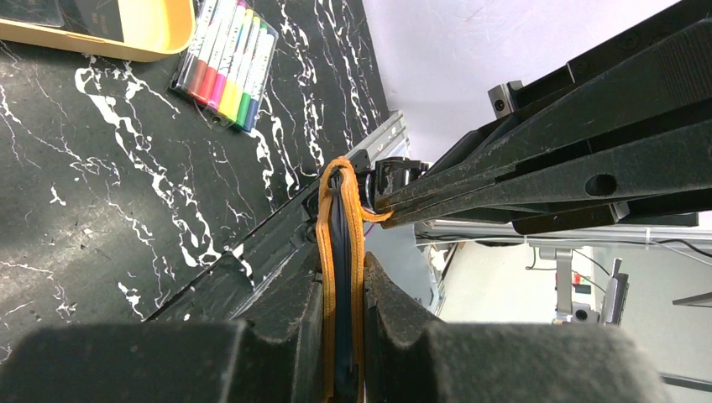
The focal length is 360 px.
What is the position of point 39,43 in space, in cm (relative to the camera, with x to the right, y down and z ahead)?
(-22.2, -11.6, 25.6)

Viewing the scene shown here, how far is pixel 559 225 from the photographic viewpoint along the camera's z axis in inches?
6.73

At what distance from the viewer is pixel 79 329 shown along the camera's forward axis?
3.2 cm

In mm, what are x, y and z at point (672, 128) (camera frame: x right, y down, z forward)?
(106, -25, 118)

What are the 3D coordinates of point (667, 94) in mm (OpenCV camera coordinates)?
(100, -35, 113)

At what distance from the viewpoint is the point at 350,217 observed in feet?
0.343

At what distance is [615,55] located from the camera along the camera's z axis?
13.5 cm

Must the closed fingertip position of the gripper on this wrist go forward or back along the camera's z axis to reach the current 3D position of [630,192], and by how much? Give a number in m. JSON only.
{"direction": "back", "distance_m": 0.026}

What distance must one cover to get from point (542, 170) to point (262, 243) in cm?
38.1

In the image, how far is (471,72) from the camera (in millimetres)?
685

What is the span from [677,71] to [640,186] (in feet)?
0.120

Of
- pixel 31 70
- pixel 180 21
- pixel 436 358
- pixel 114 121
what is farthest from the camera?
pixel 180 21

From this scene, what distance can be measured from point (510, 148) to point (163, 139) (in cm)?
32.5

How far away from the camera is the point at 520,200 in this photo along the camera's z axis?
0.451ft

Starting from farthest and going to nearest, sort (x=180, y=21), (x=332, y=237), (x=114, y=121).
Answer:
(x=180, y=21) → (x=114, y=121) → (x=332, y=237)

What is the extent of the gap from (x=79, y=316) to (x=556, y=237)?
781 mm

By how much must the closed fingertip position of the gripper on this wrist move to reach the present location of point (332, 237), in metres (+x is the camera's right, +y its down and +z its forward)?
(-0.003, -0.008, -0.039)

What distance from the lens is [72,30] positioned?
28.1 cm

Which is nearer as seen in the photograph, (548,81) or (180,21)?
(548,81)

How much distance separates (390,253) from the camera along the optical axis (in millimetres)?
760

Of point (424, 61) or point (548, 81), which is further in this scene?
point (424, 61)

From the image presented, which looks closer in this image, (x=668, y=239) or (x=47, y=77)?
(x=47, y=77)

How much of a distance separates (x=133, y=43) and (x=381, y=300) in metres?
0.351

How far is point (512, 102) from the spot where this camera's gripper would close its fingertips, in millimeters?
115

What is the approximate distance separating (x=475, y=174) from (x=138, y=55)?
0.999 ft

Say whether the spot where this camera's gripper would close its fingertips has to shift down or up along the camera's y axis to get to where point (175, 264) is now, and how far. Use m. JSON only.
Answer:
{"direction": "down", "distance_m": 0.042}

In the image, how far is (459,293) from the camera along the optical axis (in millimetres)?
3206
